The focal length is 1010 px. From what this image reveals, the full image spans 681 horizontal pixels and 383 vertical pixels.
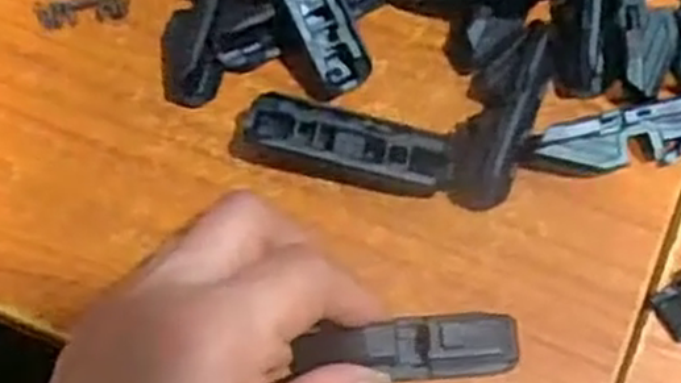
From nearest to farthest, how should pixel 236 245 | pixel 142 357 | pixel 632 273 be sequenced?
pixel 142 357 → pixel 236 245 → pixel 632 273

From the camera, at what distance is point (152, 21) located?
401mm

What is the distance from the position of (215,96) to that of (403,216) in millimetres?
86

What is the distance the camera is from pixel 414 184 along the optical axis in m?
0.36

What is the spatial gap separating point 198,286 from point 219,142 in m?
0.10

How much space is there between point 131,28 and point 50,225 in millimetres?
85

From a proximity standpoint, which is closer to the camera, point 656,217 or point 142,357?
point 142,357

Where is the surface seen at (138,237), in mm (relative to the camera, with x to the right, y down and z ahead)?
(-72, 17, 365)

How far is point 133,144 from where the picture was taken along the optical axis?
38.1 cm

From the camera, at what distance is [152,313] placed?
28.7cm

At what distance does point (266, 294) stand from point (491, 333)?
88mm

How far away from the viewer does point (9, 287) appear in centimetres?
36.0

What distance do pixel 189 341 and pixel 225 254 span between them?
1.53 inches

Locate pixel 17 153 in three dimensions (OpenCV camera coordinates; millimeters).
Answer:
(-119, -14, 378)

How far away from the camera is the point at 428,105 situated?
1.262ft

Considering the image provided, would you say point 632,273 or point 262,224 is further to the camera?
point 632,273

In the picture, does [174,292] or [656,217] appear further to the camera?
[656,217]

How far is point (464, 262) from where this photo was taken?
0.36 m

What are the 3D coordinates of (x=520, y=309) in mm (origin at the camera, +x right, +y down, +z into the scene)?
(64, 42, 356)

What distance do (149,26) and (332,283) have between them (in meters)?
0.15

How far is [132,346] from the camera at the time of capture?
0.28 meters

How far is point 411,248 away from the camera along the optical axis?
0.36 m

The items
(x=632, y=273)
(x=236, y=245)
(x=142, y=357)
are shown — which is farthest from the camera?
(x=632, y=273)
